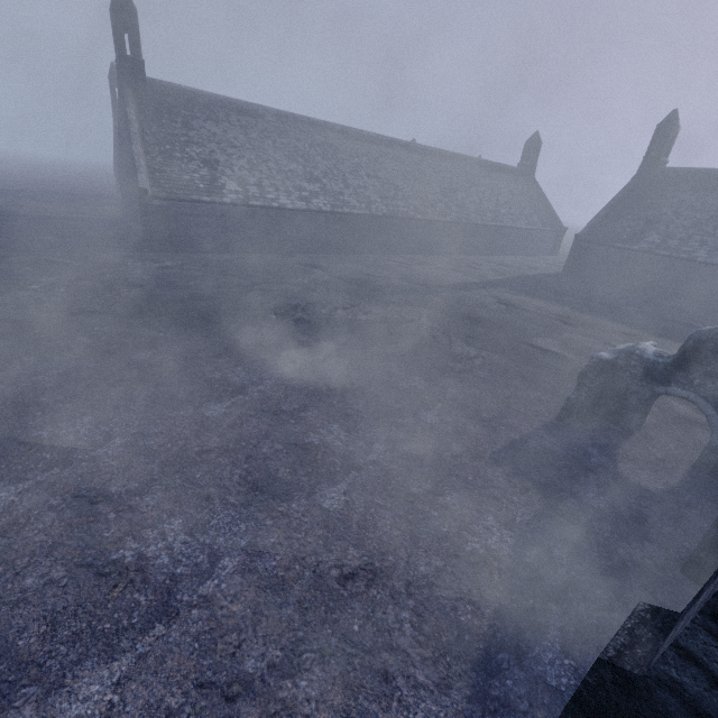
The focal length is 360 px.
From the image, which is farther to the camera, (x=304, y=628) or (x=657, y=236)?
(x=657, y=236)

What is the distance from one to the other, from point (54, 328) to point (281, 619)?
1045cm

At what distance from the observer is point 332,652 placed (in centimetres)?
386

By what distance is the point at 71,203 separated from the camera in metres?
34.7

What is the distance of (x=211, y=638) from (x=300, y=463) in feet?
9.27

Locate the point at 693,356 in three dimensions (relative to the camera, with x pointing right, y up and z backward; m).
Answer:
(6.92, 0.06, -7.42)

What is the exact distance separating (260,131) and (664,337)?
26949 millimetres

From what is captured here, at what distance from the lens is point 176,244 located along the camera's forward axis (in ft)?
68.5

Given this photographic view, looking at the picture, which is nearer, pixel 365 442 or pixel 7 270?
pixel 365 442

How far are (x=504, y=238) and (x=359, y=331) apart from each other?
1237 inches

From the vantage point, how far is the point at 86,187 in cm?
5272

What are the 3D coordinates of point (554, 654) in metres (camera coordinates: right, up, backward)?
(2.23, -3.37, -4.09)

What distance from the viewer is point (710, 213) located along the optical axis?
25.7m

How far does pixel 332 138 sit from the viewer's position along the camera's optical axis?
2872 cm

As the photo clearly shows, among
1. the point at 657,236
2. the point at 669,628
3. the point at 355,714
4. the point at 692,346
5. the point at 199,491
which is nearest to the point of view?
the point at 669,628

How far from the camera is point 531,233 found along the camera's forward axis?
39.9 m

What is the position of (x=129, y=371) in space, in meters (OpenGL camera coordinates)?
(-5.41, -0.30, -8.46)

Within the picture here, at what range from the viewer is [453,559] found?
5.03m

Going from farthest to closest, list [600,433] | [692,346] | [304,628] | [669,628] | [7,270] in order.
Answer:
[7,270]
[600,433]
[692,346]
[304,628]
[669,628]

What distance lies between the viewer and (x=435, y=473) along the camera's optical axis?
21.5ft

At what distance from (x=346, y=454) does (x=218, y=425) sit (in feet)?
8.51

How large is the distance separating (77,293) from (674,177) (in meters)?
40.8

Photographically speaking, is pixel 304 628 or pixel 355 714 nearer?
pixel 355 714
